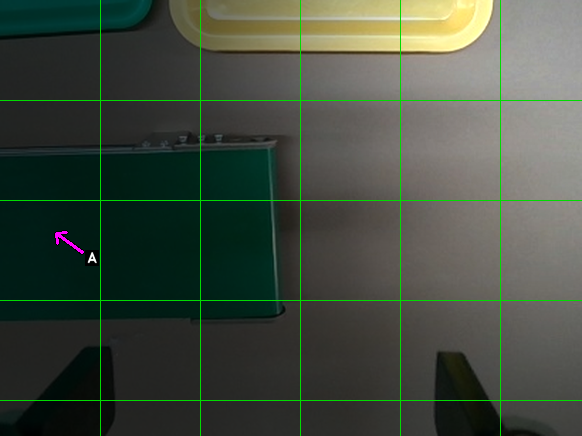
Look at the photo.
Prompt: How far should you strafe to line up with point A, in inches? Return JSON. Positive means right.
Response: {"right_in": -8.1}

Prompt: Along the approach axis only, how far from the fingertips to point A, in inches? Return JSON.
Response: {"value_in": 11.7}

